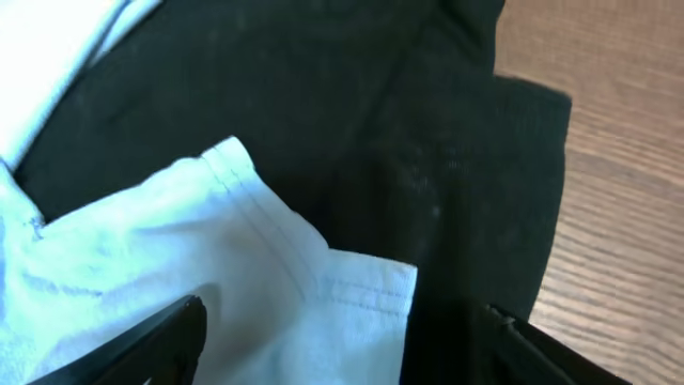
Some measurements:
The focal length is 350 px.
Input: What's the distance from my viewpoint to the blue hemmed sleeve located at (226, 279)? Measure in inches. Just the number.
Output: 4.5
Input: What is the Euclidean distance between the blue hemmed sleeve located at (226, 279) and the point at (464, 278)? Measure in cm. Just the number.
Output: 8.0
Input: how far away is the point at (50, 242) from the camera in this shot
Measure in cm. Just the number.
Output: 12.3
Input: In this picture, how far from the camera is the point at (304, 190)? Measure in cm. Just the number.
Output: 13.5
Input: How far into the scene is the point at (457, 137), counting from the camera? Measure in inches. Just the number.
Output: 5.5
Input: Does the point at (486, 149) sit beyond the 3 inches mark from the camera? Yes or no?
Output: yes
